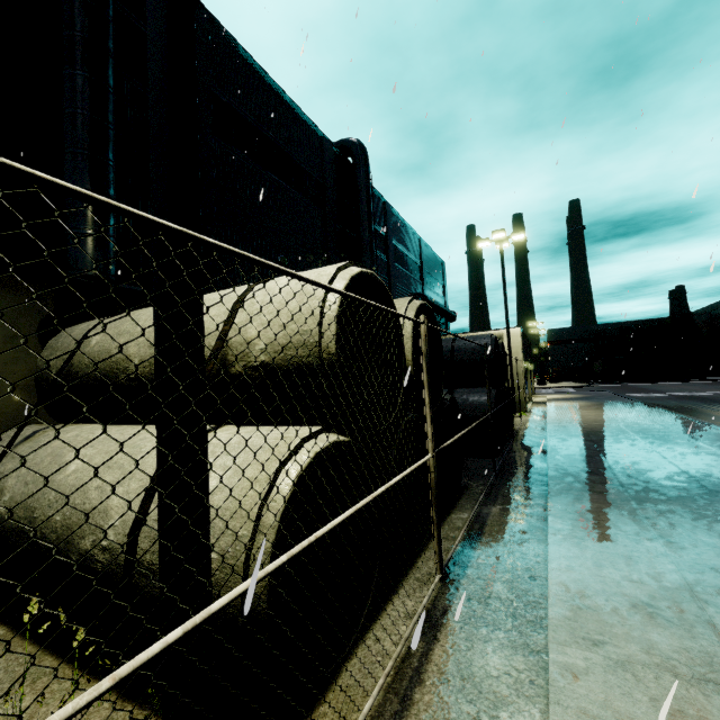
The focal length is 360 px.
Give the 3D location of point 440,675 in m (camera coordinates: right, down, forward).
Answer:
(0.64, 2.52, 2.88)

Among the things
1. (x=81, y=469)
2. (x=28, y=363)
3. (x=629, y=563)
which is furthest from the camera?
(x=28, y=363)

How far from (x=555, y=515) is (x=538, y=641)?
8.85ft

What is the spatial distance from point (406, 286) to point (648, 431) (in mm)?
19545

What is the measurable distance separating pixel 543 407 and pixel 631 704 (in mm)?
24441

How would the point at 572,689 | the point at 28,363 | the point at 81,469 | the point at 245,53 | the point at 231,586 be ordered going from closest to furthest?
the point at 231,586 < the point at 572,689 < the point at 81,469 < the point at 28,363 < the point at 245,53

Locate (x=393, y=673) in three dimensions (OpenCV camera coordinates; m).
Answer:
(0.27, 2.54, 2.92)

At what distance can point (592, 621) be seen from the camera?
3.17 metres

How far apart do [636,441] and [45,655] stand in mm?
13264

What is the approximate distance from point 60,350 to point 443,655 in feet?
21.3

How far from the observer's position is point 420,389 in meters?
6.79

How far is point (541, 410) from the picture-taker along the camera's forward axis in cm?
2289

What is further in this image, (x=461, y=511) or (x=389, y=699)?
(x=461, y=511)

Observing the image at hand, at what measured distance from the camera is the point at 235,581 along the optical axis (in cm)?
232

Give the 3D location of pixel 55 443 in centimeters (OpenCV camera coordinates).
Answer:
(-369, 102, 437)

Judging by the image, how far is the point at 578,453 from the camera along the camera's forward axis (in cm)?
948

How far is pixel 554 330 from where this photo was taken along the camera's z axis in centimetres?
7419

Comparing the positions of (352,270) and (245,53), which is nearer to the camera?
(352,270)

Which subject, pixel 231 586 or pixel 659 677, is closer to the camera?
pixel 231 586

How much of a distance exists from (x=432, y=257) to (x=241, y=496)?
1452 inches

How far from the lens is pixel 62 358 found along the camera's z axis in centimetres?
545

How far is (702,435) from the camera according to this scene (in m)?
10.9

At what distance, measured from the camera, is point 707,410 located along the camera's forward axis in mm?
18766
